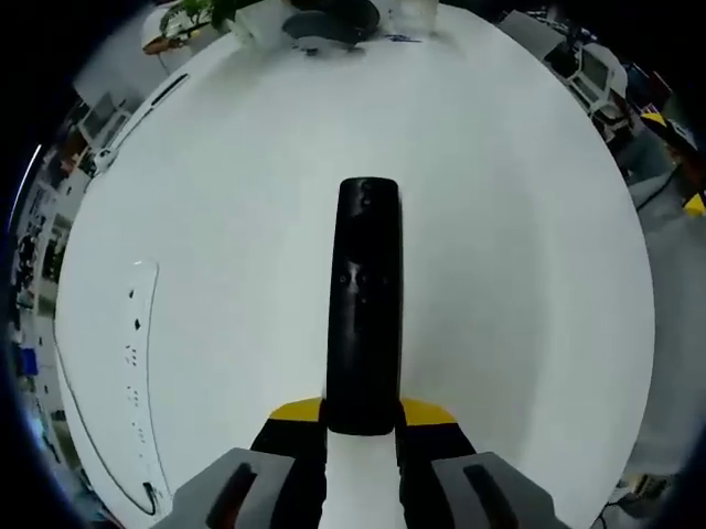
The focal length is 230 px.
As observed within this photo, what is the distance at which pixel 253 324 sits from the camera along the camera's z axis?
0.449 feet

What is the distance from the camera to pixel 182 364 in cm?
13.2

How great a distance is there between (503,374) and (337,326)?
0.367ft

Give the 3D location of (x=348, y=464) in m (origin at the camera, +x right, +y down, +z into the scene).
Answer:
(-0.012, 0.117, 0.117)

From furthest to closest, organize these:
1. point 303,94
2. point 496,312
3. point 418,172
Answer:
point 303,94 > point 418,172 > point 496,312

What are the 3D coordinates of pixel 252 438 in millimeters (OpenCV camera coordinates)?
(-79, 107, 121)

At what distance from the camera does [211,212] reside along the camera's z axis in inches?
6.12

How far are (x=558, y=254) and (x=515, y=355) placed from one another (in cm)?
9.2

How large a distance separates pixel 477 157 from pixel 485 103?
108 millimetres

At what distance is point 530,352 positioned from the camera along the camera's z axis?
0.419 ft

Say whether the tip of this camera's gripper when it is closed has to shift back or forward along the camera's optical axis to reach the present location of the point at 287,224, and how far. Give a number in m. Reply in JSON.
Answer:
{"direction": "forward", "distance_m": 0.026}

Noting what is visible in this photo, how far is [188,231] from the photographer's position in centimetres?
15.3

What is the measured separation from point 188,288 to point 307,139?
15.6cm

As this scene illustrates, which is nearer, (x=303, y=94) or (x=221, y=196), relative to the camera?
(x=221, y=196)

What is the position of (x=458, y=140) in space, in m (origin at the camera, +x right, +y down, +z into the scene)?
(0.080, -0.124, 0.163)

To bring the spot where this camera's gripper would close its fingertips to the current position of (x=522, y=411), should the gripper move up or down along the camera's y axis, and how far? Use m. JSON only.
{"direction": "down", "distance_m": 0.040}

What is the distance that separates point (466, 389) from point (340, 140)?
20.5 centimetres

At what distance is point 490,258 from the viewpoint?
0.14 m

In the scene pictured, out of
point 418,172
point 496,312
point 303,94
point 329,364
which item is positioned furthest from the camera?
point 303,94

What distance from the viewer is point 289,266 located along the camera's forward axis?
144 millimetres

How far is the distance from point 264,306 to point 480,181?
182 mm

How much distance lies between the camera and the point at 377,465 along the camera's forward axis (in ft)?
0.38

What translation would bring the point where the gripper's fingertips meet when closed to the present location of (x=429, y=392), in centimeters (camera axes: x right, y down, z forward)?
(4.1, 1.5, 0.2)

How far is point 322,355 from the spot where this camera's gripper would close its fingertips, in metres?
0.03

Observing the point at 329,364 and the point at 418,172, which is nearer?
the point at 329,364

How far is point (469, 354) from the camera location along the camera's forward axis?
0.425 ft
